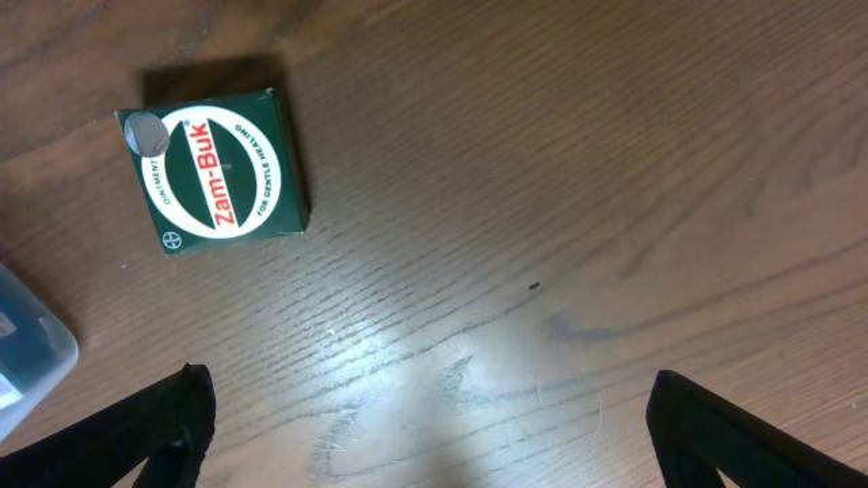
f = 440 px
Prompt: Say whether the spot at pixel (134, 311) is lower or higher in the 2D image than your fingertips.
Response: Higher

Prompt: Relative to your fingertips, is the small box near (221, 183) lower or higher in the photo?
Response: Higher

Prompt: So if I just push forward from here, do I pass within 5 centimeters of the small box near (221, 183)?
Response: No

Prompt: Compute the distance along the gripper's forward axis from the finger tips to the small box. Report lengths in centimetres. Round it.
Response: About 10 centimeters

